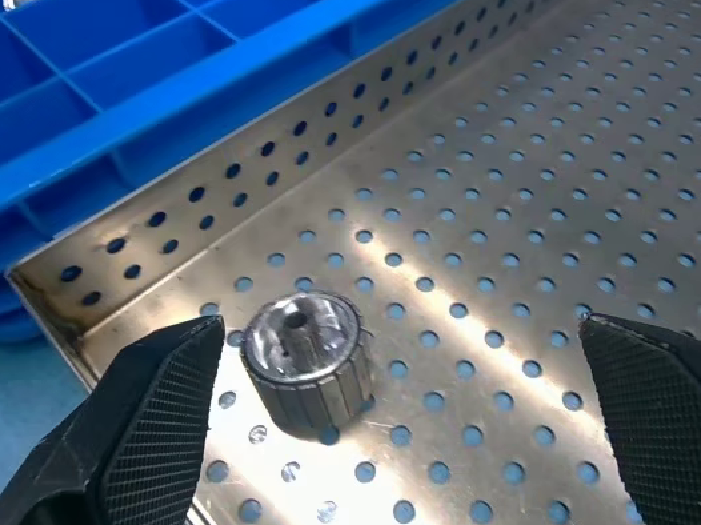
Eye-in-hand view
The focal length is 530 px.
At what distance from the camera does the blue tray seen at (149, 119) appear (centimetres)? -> 15.6 centimeters.
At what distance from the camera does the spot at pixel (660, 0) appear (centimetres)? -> 31.4 centimeters.
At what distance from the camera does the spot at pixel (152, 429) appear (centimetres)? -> 6.9 centimeters.
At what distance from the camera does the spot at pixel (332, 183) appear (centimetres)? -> 22.9 centimeters.
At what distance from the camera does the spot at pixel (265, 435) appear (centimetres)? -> 17.0 centimeters.
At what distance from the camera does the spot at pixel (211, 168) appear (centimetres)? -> 18.2 centimeters.
